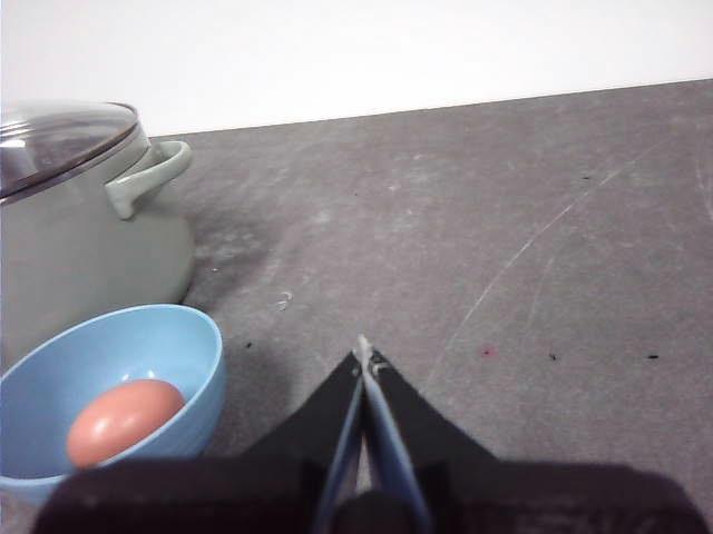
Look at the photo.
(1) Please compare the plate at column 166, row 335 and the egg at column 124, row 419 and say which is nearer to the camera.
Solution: It looks like the egg is nearer.
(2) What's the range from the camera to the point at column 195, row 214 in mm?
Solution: The point at column 195, row 214 sits about 552 mm away.
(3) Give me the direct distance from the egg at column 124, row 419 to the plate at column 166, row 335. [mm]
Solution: Looks like 62 mm.
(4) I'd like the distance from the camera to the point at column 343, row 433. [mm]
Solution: It's roughly 91 mm from the lens.
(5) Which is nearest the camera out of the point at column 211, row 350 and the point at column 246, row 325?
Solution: The point at column 211, row 350 is in front.
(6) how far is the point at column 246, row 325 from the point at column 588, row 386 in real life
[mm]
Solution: ~228 mm
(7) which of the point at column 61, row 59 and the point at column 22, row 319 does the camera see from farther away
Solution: Farther: the point at column 61, row 59
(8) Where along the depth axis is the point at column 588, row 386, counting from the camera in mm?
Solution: Somewhere near 272 mm.
